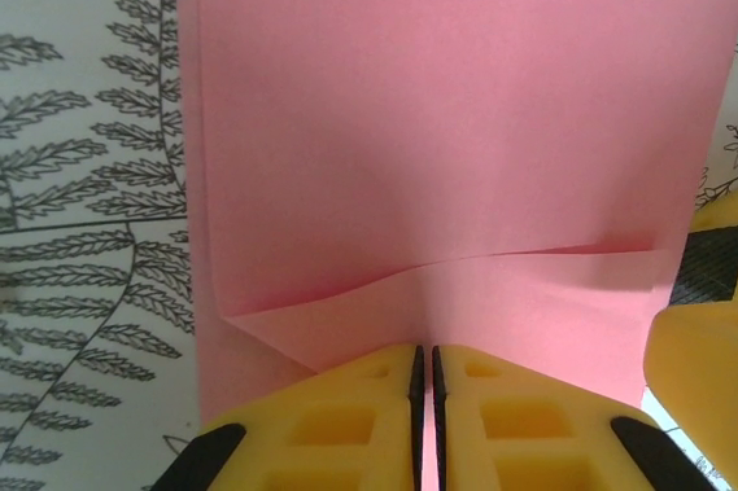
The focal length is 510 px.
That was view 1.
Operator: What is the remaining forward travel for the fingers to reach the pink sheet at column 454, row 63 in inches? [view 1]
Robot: 0.5
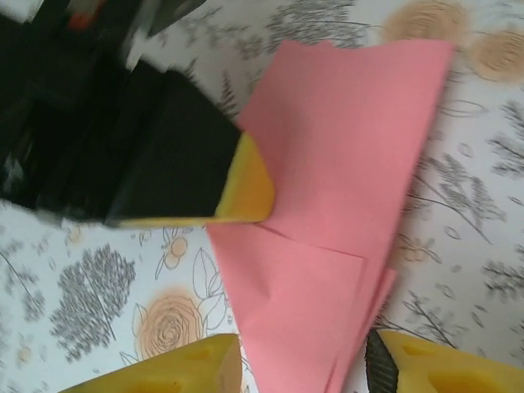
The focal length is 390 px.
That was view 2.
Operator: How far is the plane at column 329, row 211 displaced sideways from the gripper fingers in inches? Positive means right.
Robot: 0.5
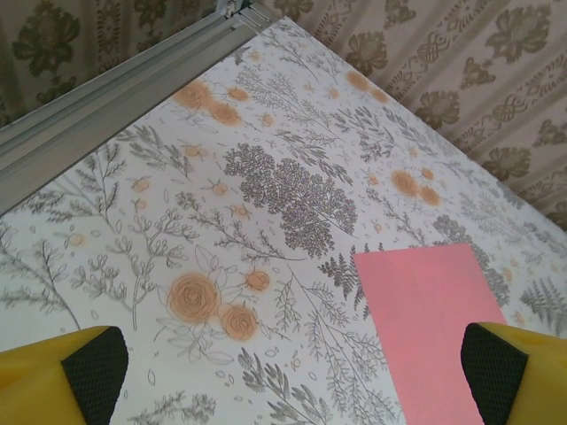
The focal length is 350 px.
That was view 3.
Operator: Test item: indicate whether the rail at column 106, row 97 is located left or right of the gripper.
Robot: left
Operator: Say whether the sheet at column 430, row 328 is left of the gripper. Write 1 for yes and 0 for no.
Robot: 0
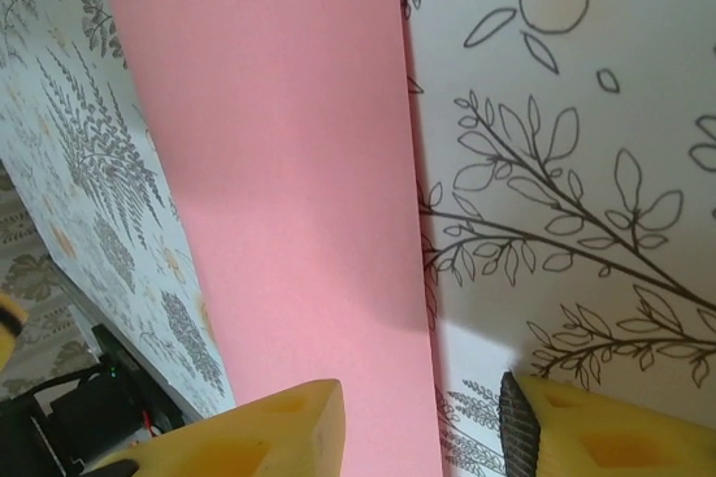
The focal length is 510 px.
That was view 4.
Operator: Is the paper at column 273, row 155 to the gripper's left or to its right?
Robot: left
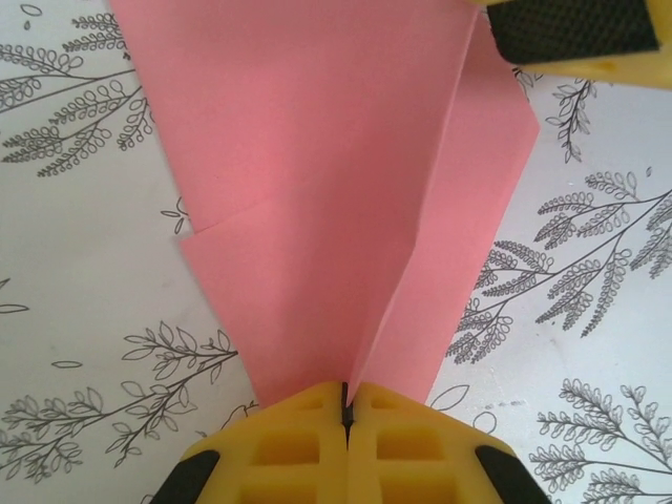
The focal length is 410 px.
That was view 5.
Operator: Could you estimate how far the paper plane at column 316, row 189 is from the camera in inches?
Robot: 4.0
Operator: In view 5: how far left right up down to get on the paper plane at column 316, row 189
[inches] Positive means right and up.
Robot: (-0.3, 1.6)
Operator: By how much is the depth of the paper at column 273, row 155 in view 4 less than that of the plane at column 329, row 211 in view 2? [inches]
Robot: 2.2
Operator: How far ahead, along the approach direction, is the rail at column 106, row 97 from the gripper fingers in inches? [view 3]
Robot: 11.5
